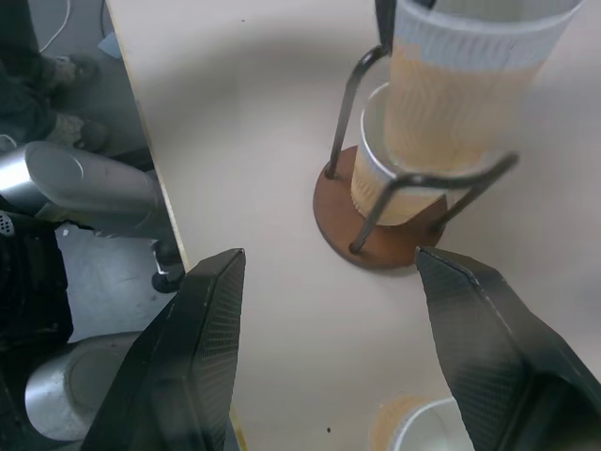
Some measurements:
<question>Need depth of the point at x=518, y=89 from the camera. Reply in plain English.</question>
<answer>140 millimetres or so.</answer>
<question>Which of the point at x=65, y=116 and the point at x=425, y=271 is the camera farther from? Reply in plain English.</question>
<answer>It would be the point at x=65, y=116.</answer>
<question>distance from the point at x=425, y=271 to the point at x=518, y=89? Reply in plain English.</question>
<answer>Roughly 91 millimetres.</answer>
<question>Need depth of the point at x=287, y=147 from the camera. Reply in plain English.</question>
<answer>309 millimetres.</answer>
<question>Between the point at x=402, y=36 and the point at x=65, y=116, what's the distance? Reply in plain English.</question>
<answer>Looks like 1067 millimetres.</answer>
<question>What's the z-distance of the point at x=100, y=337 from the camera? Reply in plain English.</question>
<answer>I'd estimate 414 millimetres.</answer>
